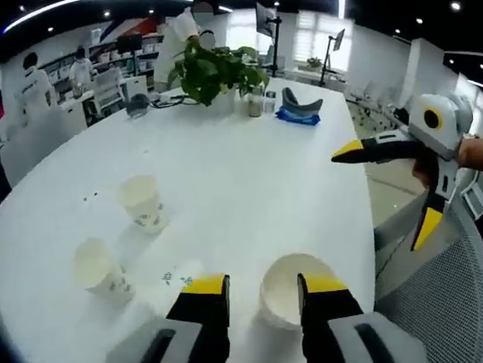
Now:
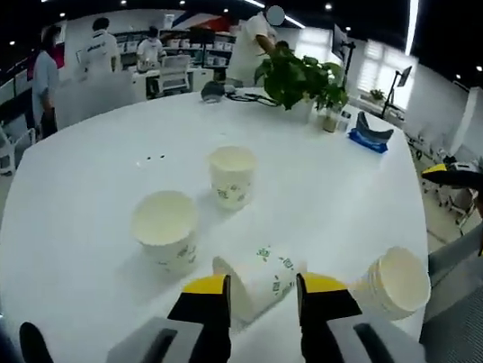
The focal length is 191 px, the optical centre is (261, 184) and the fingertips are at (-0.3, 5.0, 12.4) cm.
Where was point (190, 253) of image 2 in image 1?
[120, 285]
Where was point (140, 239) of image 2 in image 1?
[80, 283]
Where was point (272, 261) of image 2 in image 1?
[174, 283]
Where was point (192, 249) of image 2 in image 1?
[122, 282]
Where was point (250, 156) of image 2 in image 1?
[153, 182]
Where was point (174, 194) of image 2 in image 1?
[94, 239]
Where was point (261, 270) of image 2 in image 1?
[165, 293]
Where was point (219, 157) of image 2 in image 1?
[125, 192]
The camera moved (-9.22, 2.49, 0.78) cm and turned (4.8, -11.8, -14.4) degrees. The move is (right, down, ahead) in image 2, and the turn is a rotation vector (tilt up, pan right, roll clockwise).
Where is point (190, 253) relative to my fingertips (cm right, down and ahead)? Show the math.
In image 1: (120, 285)
Lens distortion: too large to triangulate
Estimated depth: about 17.8 cm
Right of the camera: about -7.4 cm
Down from the camera: about 7.1 cm
From the fingertips = (right, down, depth) - fingertips = (-7.4, 7.1, 17.8) - (-0.3, 5.0, 12.4) = (-7.1, 2.1, 5.4) cm
Between the fingers? no
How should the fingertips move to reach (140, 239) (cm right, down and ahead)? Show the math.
In image 1: (80, 283)
Lens distortion: too large to triangulate
Estimated depth: about 14.0 cm
Right of the camera: about -10.8 cm
Down from the camera: about 4.8 cm
From the fingertips = (right, down, depth) - fingertips = (-10.8, 4.8, 14.0) - (-0.3, 5.0, 12.4) = (-10.5, -0.2, 1.6) cm
Between the fingers? no
